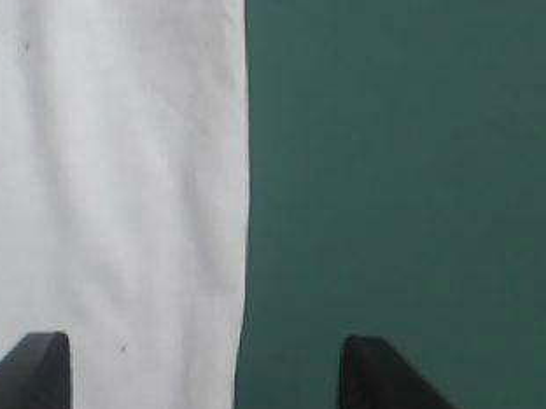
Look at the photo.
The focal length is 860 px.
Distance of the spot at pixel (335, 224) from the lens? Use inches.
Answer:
About 12.0 in.
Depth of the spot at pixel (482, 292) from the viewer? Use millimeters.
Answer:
About 308 mm.
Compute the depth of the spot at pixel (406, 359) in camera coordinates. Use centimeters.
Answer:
About 30.1 cm.
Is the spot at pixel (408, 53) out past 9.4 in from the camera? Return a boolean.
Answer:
True
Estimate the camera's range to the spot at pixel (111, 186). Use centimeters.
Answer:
About 29.5 cm.
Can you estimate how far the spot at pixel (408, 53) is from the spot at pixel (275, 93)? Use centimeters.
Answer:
About 5.1 cm.
